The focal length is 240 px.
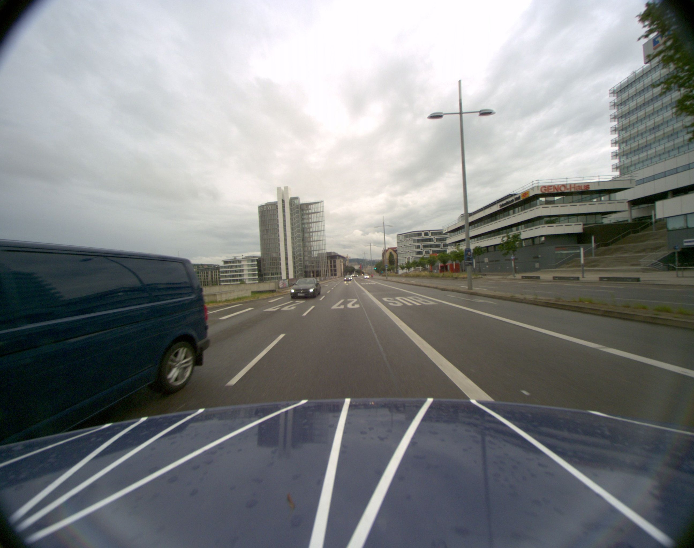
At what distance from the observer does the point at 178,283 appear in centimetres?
370

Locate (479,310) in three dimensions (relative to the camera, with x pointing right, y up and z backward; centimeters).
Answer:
(542, -138, -1004)

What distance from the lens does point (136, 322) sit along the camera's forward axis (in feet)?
9.30

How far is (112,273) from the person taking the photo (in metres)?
2.68

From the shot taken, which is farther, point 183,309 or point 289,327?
point 289,327

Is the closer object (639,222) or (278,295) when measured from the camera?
(278,295)

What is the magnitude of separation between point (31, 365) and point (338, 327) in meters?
6.30

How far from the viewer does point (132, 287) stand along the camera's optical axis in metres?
2.91

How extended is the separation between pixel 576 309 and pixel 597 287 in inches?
612

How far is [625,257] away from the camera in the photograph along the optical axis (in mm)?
37602

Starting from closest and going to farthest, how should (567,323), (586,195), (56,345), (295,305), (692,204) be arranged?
(56,345) → (567,323) → (295,305) → (692,204) → (586,195)

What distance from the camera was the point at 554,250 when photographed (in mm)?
46965

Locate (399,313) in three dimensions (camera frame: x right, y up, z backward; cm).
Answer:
(212, -151, -1008)

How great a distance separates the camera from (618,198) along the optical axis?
57645mm

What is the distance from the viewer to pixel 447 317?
28.9ft

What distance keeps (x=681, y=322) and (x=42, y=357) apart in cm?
1167

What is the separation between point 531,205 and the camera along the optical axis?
171 ft

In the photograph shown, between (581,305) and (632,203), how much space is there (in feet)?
265

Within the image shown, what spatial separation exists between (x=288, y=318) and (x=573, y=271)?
1976 inches

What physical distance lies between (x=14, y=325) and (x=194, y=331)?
2.06m

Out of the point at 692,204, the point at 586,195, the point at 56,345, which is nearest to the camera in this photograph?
the point at 56,345

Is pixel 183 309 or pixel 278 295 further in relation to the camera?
pixel 278 295

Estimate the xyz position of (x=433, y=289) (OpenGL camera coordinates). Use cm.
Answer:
(771, -112, -2198)
